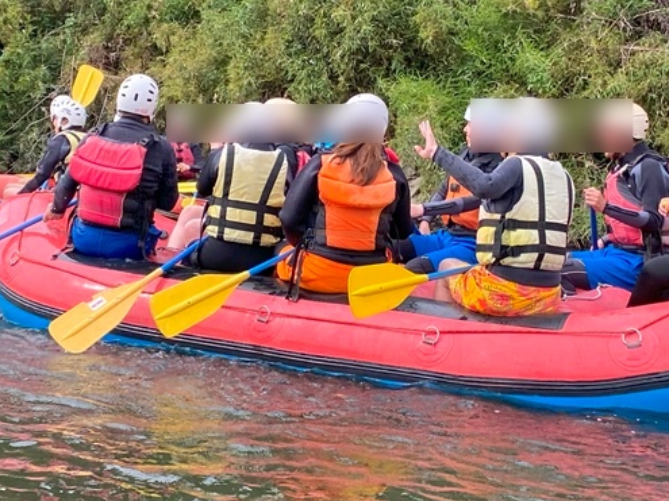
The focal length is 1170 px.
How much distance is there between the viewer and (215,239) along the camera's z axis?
6.56m

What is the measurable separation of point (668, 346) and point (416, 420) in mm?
1203

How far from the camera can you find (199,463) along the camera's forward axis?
15.5 feet

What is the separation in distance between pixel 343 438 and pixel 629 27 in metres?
5.34

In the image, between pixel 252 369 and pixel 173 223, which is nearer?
pixel 252 369

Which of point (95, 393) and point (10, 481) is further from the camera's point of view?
point (95, 393)

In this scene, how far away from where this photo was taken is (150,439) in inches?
198

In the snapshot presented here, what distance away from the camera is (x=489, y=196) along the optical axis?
17.7 ft

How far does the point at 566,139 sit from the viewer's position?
6745 mm

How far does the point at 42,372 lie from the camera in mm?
6144

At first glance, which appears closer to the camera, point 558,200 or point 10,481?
point 10,481

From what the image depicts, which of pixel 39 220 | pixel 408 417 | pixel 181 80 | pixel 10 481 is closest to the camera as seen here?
pixel 10 481

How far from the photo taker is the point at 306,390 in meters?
5.84

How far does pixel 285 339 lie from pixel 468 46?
452 cm

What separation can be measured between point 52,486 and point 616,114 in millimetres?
3520

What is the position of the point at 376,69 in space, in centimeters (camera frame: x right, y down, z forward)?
(38, -165, 1053)

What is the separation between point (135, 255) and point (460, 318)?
2263 millimetres

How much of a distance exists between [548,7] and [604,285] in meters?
3.90

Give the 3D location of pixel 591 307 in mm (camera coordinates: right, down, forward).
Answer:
(1303, 287, 5912)

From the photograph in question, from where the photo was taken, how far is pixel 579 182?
906 centimetres

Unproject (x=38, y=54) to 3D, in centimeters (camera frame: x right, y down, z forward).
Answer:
(-352, -234, 1393)

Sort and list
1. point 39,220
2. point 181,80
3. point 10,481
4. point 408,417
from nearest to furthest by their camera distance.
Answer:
point 10,481 < point 408,417 < point 39,220 < point 181,80

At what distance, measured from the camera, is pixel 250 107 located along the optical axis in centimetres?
643
